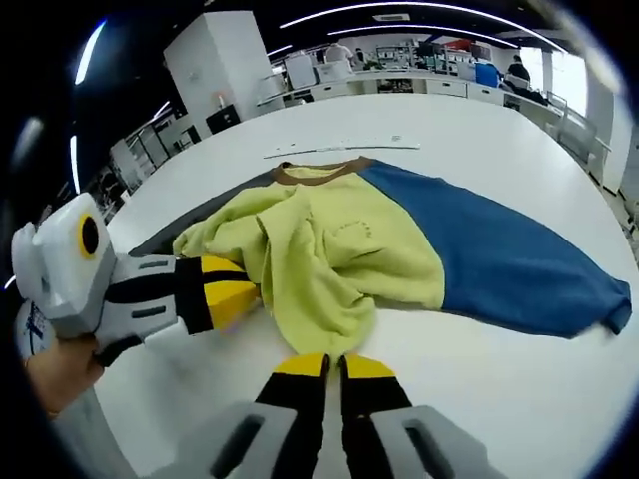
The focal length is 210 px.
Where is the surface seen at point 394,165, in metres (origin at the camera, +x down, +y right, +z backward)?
(-0.121, 0.086, -0.252)

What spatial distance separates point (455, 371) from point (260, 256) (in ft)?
0.493

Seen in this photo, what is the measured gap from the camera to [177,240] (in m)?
0.219

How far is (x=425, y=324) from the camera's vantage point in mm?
123

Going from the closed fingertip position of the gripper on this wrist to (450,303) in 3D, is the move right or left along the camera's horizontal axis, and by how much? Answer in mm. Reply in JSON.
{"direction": "right", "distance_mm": 71}

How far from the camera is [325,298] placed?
0.131m

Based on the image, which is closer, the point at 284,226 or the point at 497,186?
the point at 284,226

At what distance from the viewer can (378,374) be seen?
0.084m

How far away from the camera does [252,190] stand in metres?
0.182

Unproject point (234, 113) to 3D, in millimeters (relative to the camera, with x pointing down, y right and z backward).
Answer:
(-1680, -1127, -1857)

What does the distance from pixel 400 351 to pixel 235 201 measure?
181 mm

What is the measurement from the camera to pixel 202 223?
7.65 inches

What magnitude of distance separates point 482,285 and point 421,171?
6.59 inches

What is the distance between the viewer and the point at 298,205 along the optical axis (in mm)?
146

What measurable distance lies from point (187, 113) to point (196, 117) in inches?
8.48

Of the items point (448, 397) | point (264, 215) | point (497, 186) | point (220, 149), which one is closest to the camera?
point (448, 397)

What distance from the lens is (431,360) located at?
108 millimetres

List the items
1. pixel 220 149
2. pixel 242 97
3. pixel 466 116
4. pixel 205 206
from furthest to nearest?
pixel 242 97 > pixel 220 149 > pixel 466 116 > pixel 205 206

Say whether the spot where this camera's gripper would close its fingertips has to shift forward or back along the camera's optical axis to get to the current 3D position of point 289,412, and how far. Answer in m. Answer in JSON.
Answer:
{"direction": "back", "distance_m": 0.072}

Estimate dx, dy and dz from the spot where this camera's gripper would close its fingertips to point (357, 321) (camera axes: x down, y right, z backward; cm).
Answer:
(-1.3, 0.7, -0.4)

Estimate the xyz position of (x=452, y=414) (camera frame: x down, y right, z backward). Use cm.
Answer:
(9.3, 7.2, -8.1)

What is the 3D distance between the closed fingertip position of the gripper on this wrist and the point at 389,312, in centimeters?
3.4

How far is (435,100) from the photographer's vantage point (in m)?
0.493

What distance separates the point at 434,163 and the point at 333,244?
20.3cm

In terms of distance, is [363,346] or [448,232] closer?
[363,346]

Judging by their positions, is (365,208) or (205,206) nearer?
(365,208)

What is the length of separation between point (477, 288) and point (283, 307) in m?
0.136
